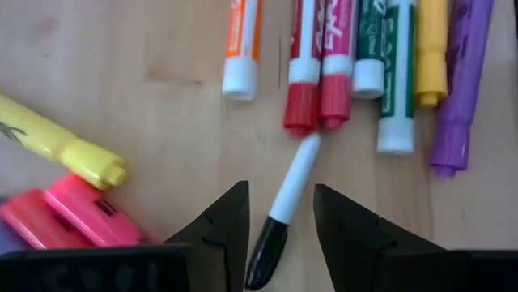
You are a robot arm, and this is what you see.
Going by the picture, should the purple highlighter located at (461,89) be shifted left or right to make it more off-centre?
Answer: Right
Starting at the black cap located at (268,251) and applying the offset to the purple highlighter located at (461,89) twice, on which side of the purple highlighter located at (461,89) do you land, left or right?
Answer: Right
